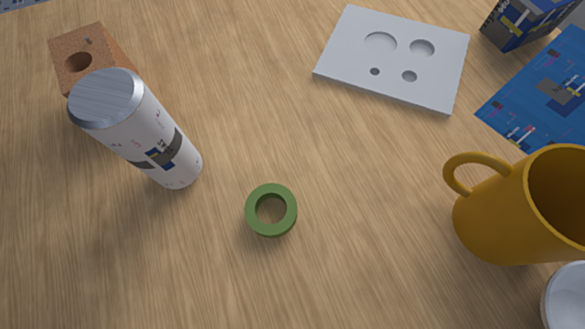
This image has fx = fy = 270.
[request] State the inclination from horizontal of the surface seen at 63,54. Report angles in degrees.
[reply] 1
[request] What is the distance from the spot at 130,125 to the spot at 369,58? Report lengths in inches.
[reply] 12
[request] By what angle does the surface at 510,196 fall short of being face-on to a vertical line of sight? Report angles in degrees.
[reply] 90
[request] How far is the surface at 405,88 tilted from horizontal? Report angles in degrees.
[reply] 0
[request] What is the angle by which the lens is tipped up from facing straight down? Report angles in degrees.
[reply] 24
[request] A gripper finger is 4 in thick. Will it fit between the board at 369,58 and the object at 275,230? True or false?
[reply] True
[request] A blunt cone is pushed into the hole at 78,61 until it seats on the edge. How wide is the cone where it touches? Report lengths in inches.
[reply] 1
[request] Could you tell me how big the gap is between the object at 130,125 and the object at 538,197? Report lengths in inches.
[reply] 10
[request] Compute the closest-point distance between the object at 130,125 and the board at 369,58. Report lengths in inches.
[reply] 7
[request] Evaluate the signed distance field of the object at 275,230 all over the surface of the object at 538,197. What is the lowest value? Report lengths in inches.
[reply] 6
